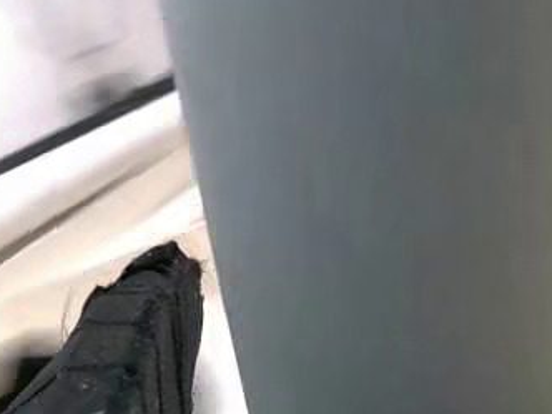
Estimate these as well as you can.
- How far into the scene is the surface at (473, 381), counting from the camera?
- approximately 5.4 centimetres
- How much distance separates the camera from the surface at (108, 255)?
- approximately 36.1 centimetres
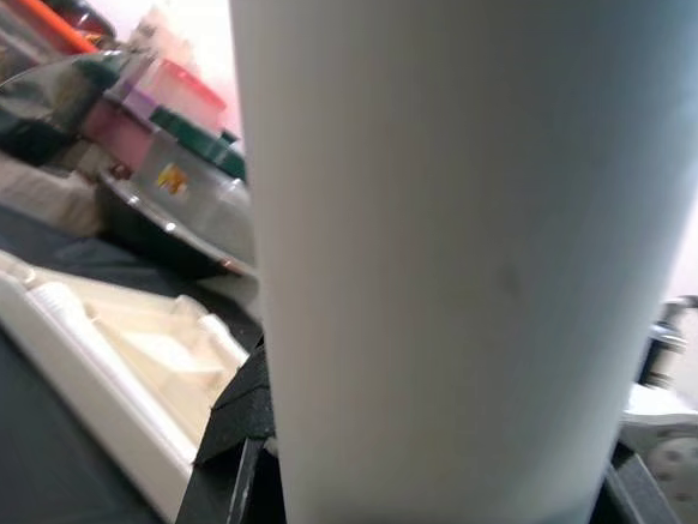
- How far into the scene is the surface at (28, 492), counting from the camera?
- approximately 29.7 centimetres
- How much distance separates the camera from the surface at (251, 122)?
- approximately 6.2 centimetres
